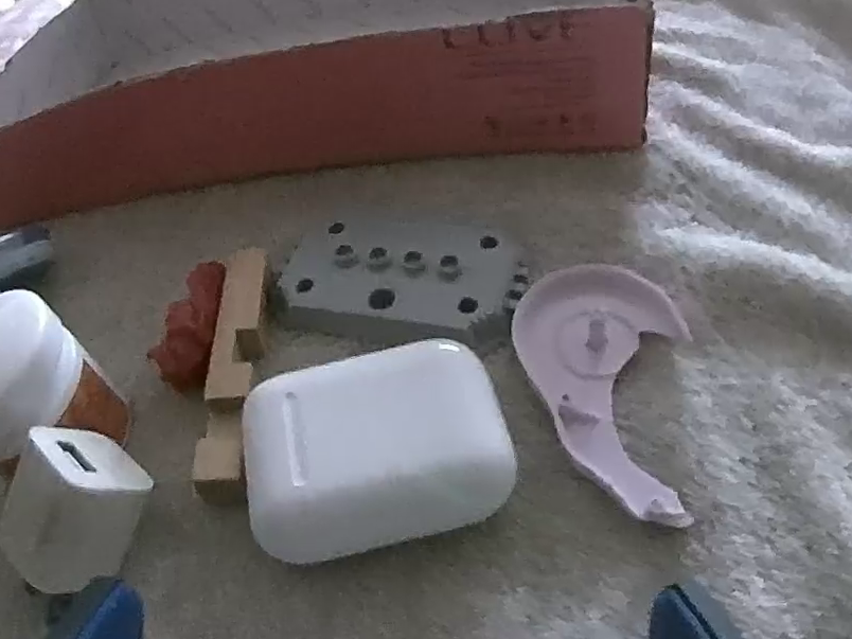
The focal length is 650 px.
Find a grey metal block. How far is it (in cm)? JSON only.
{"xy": [398, 287], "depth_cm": 16.7}
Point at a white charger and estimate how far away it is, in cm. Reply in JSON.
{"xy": [74, 494], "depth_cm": 12.0}
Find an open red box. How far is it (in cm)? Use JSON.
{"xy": [312, 101], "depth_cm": 18.9}
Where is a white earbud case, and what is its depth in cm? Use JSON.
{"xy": [375, 462], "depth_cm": 12.4}
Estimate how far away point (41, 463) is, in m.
0.121
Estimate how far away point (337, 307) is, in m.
0.166
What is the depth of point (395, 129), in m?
0.196
